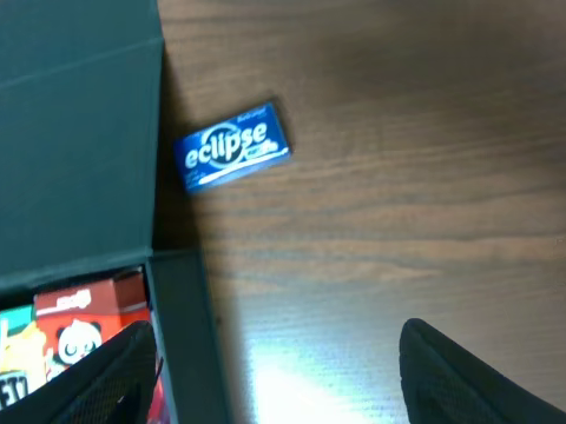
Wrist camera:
Report the 3D vector pointing from the gripper's fingertips to the blue Eclipse pack. Axes: x right, y up, z forward. Units: cm.
=> (-2.6, 7.8, 17.1)
